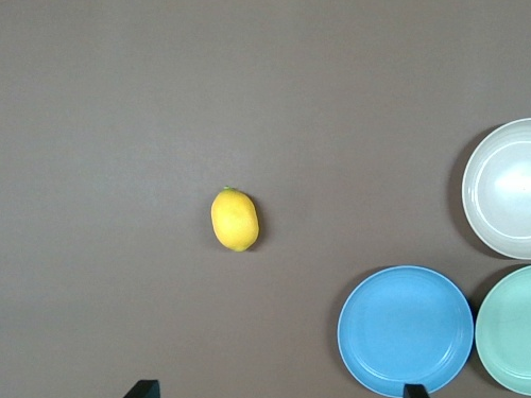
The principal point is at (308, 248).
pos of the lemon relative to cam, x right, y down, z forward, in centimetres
[-10.0, -4.9, 54.8]
